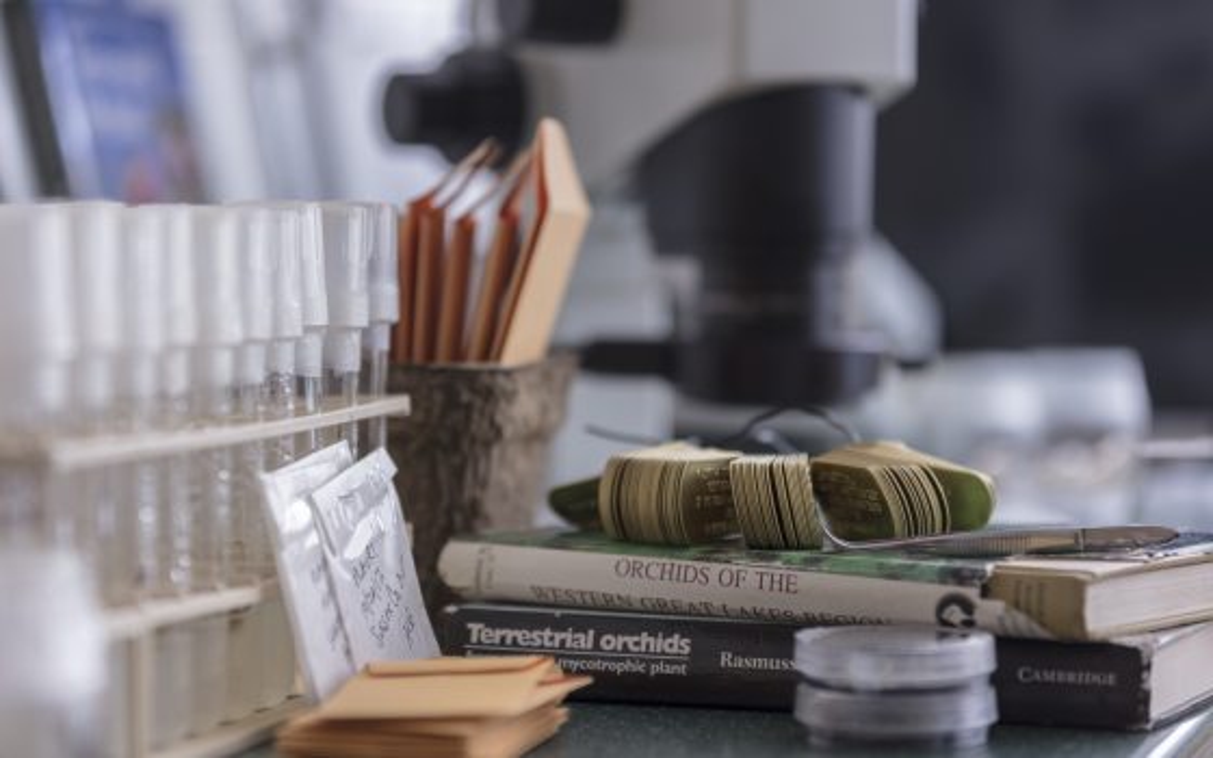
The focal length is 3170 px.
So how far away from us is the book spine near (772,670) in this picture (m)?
1.008 m
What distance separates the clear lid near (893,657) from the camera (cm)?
94.6 cm
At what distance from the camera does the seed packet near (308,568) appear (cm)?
97.2 cm
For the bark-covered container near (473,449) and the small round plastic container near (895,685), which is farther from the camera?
The bark-covered container
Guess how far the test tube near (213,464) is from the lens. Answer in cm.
96.5 cm
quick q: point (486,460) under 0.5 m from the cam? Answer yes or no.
No
